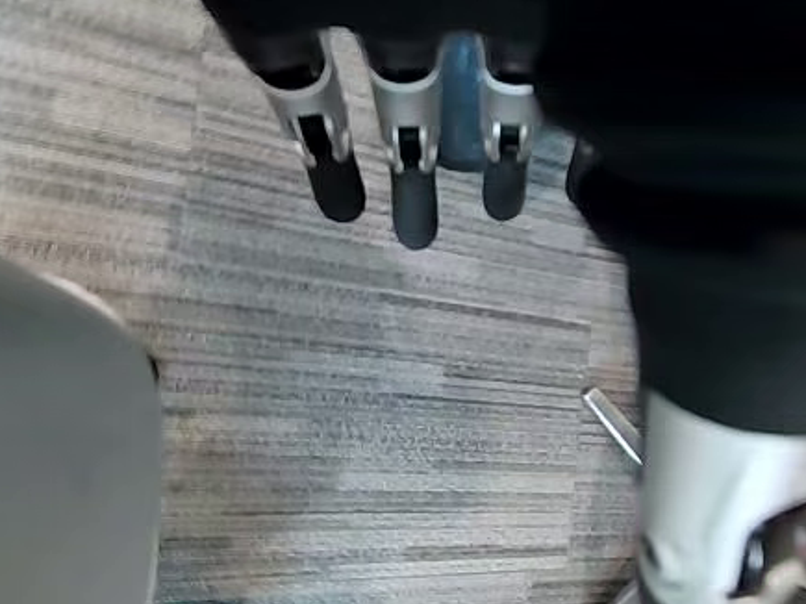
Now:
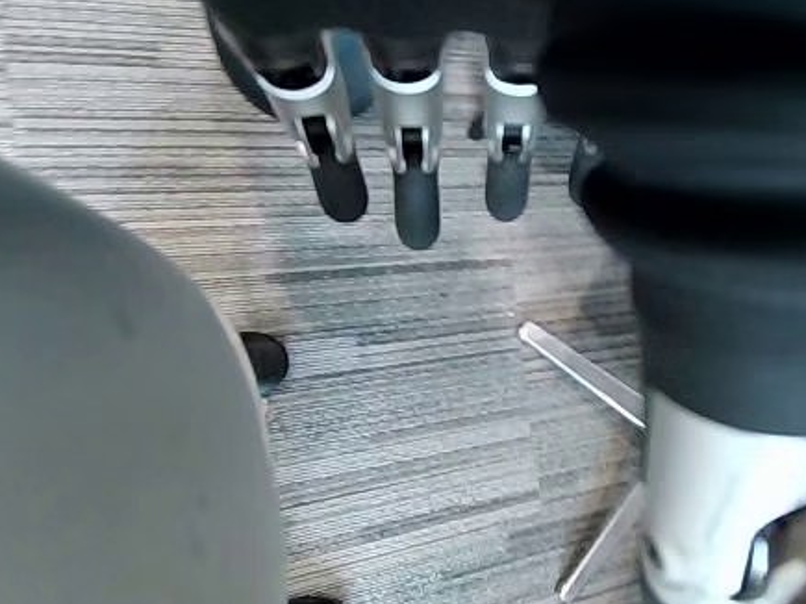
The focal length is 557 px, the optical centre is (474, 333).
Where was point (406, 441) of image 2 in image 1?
[464, 474]
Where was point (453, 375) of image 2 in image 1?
[517, 421]
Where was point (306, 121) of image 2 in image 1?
on the gripper
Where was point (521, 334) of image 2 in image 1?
[585, 397]
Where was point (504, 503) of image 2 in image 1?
[535, 552]
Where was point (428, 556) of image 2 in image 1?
[457, 588]
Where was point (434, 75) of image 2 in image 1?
on the gripper
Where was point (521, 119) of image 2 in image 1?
on the gripper
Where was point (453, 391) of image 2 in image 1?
[514, 437]
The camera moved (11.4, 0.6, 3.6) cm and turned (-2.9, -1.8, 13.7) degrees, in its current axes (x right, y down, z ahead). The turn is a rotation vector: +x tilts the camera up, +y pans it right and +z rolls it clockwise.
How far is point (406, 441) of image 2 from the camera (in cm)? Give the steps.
In image 1: (464, 474)
Lens distortion: small
Without the rotation = (464, 474) rotated by (2.9, 1.8, -13.7) degrees = (511, 441)
Disparity in x = 511 - 406 = 105 px
Pixels from centre = 511 - 474 = 37 px
Depth = (focal length · move right - pixels from centre · move ahead) / disparity = (557 · 11.4 - 37 · 3.6) / 105 = (6349.8 - 133.2) / 105 = 6216.6 / 105 = 59.2 cm
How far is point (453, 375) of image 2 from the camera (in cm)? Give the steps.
In image 1: (517, 421)
Lens distortion: small
Without the rotation = (517, 421) rotated by (2.9, 1.8, -13.7) degrees = (550, 378)
Disparity in x = 550 - 453 = 97 px
Pixels from centre = 550 - 474 = 76 px
Depth = (focal length · move right - pixels from centre · move ahead) / disparity = (557 · 11.4 - 76 · 3.6) / 97 = (6349.8 - 273.6) / 97 = 6076.2 / 97 = 62.6 cm
